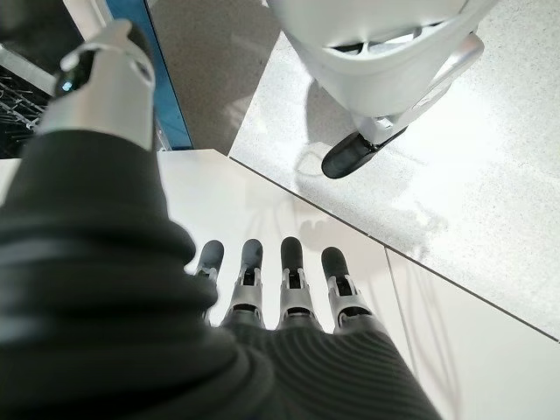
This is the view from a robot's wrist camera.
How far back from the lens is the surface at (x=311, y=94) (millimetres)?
587 mm

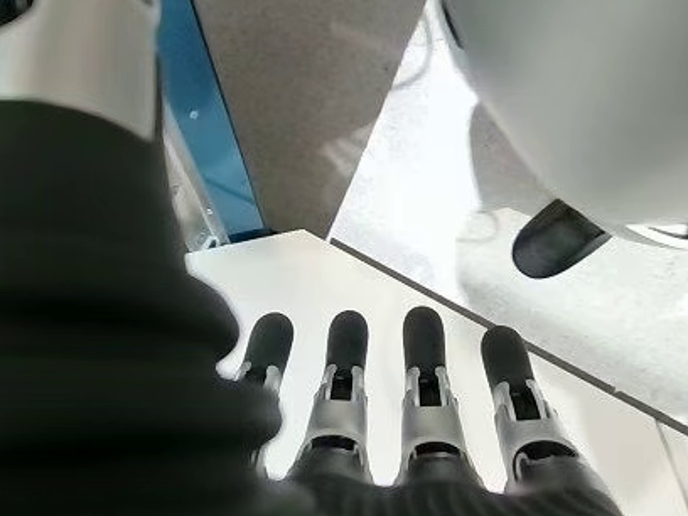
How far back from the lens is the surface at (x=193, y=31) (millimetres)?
325 mm

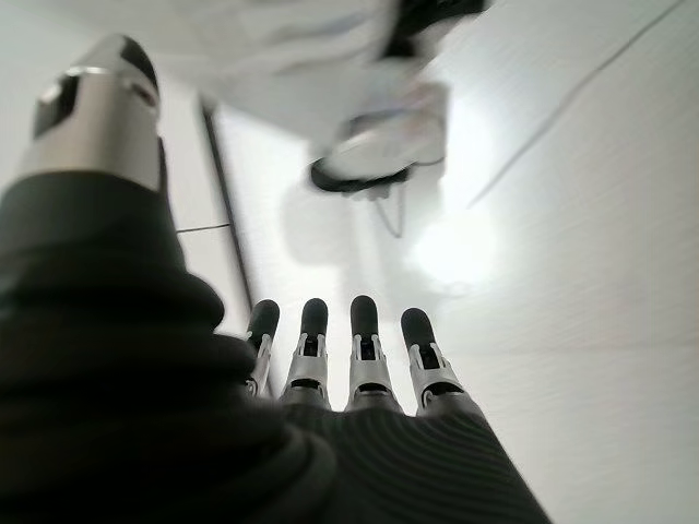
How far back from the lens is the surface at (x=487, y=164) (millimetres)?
540 mm

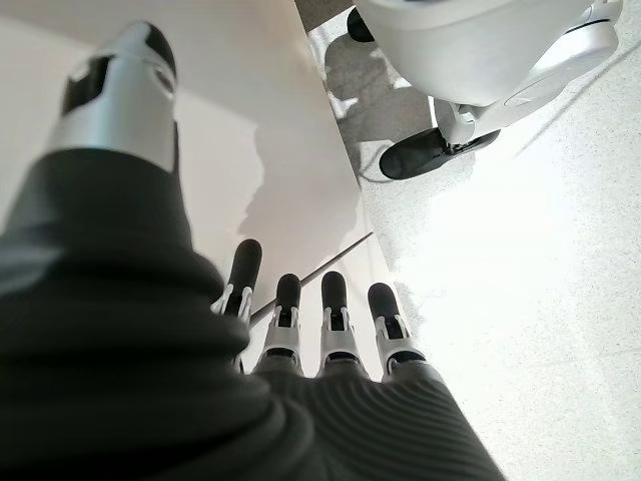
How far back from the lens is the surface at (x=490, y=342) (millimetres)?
545 mm

